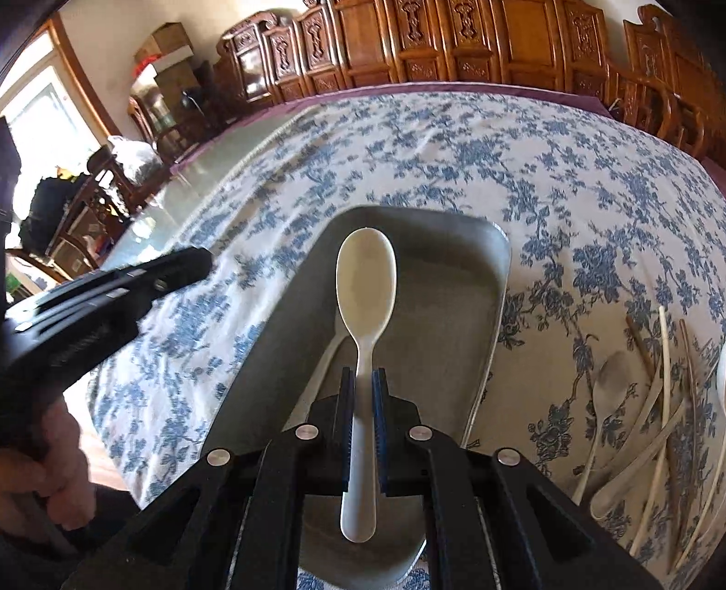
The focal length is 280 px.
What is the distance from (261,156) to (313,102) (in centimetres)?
88.1

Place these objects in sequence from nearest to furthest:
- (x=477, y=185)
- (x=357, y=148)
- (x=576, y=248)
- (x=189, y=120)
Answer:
(x=576, y=248)
(x=477, y=185)
(x=357, y=148)
(x=189, y=120)

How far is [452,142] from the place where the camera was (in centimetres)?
32.8

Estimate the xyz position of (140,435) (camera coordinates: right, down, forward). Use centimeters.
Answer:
(-22.4, 13.8, 19.2)

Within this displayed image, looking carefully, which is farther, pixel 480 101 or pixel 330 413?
pixel 480 101

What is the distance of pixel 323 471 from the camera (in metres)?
0.07

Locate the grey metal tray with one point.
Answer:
(498, 283)

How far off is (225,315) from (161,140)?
1660 mm

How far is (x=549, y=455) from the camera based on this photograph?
0.388 ft

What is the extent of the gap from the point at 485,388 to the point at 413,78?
128.0 centimetres

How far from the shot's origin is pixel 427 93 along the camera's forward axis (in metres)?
0.48

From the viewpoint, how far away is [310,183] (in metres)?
0.34

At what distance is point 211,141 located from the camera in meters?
1.20

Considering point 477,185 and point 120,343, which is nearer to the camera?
point 120,343

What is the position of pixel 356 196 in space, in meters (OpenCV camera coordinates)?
(-0.008, -0.109, 0.300)

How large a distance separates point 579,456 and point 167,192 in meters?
0.89

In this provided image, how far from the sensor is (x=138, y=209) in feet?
3.63

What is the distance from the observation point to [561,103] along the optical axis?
0.62 metres

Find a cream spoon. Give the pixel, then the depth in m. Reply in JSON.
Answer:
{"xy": [367, 283], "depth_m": 0.147}
